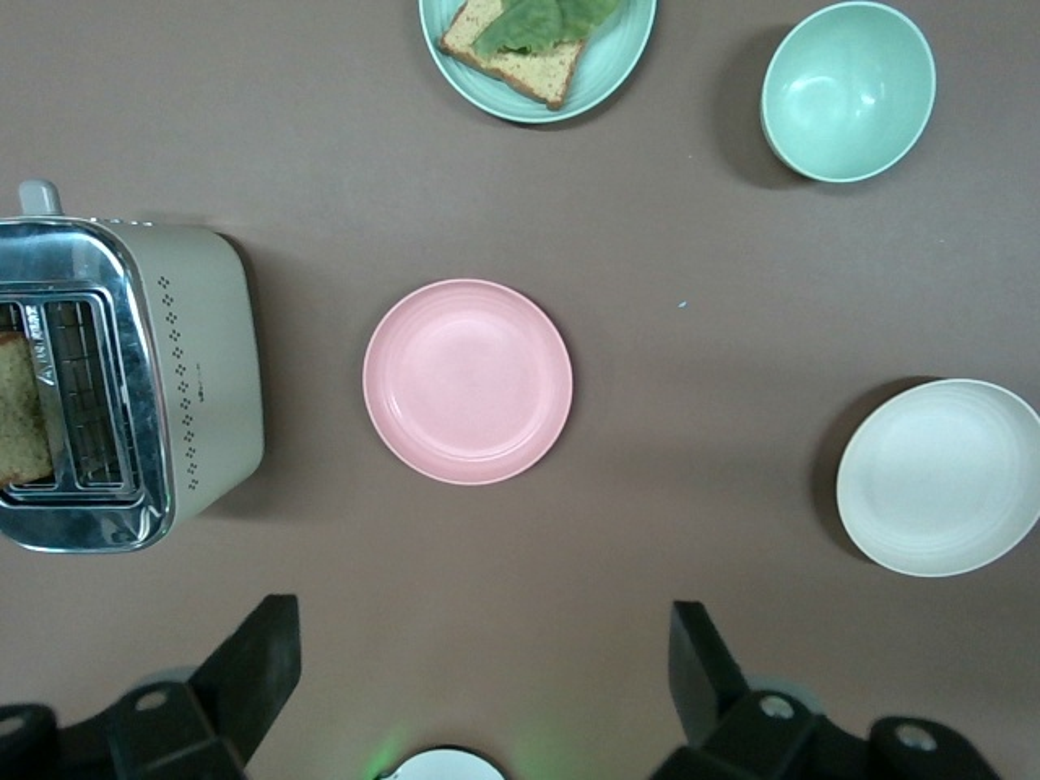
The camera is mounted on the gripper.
(1) Please estimate how far the pink plate at x=468, y=382 lies from the beige plate at x=943, y=476. Roughly is fine. Answer in a sentence.
Solution: The distance is about 18 inches.
(2) Teleop here, how wide is the pink plate at x=468, y=382 so I can set the jaws? Roughly is fine. Tell me briefly.
Solution: 8 inches, roughly.
